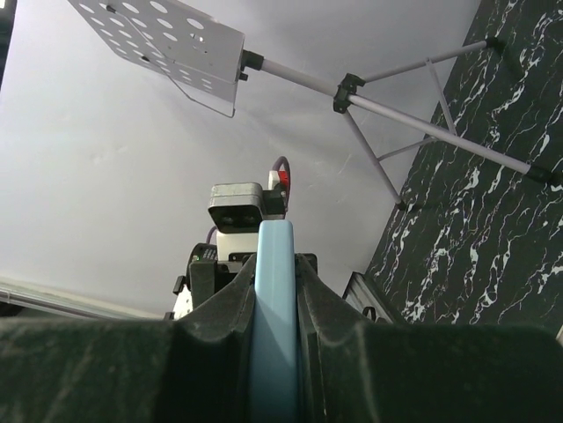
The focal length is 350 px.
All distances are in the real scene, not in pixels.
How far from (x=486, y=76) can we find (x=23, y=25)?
3.123 feet

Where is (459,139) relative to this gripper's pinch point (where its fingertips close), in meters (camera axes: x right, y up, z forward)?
(0.260, 0.129, 0.350)

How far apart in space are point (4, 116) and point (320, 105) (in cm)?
71.9

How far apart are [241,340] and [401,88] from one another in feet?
2.892

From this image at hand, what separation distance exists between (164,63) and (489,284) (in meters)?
0.644

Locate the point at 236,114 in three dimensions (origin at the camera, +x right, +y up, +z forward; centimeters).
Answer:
(-10.7, 23.6, 80.9)

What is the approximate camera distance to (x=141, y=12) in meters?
0.421

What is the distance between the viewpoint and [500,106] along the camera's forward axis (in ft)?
1.939

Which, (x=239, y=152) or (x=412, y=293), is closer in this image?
(x=412, y=293)

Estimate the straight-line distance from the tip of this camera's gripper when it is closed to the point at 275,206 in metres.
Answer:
0.131

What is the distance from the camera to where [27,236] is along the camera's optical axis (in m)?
0.845

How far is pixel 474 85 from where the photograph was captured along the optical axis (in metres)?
0.682

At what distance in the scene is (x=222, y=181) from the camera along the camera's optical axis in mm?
848

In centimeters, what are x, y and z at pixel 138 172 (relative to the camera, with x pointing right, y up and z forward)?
(-34.4, 10.2, 82.5)

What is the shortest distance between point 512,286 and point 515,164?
0.547ft

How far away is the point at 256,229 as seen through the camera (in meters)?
0.289

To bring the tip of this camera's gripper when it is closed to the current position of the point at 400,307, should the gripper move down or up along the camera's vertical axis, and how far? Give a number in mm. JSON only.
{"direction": "down", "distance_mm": 167}

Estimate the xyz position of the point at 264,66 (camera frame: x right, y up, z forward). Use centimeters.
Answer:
(-2.9, 24.4, 56.6)

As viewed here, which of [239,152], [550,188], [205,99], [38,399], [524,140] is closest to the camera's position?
[38,399]

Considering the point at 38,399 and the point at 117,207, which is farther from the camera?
the point at 117,207

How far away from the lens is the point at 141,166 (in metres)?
0.822

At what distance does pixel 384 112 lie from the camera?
0.552 metres

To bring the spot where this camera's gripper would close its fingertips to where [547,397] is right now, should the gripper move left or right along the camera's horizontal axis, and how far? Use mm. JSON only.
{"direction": "right", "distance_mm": 25}

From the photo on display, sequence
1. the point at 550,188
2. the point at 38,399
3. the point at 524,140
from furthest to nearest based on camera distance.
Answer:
the point at 524,140 → the point at 550,188 → the point at 38,399

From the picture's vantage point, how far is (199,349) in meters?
0.043

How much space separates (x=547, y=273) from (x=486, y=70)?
432mm

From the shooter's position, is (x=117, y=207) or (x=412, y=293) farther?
(x=117, y=207)
